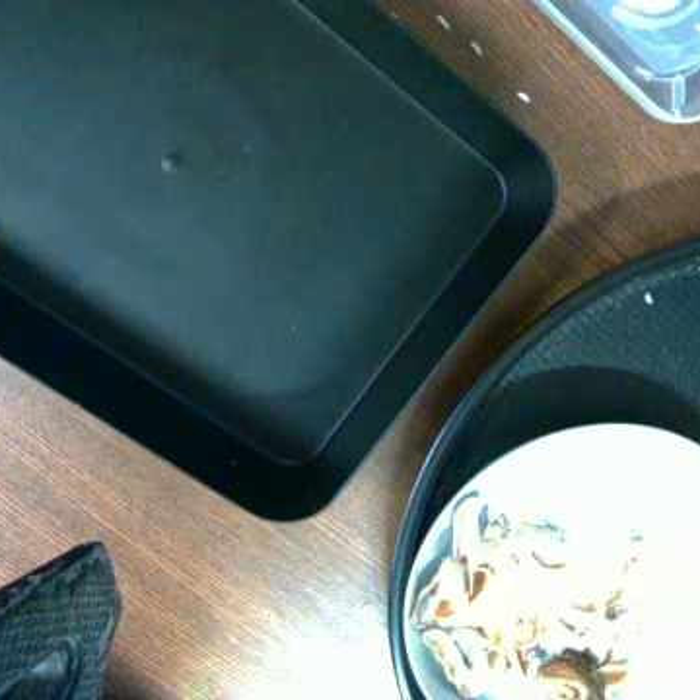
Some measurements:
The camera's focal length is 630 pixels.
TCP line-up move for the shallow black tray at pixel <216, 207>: 9.1 cm to the left, 0.9 cm up
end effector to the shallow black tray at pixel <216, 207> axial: 19.9 cm
